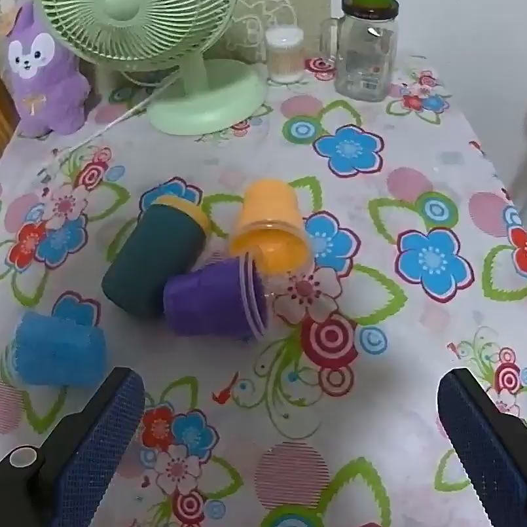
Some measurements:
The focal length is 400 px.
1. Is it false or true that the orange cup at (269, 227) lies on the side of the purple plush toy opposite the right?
false
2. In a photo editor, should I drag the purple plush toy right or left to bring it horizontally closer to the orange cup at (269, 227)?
right
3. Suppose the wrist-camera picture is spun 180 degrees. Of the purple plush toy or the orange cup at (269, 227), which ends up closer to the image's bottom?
the purple plush toy
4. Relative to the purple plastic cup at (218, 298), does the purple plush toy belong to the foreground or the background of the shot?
the background
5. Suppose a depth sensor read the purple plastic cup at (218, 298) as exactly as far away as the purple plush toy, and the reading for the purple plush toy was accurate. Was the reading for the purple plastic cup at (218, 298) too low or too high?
too high
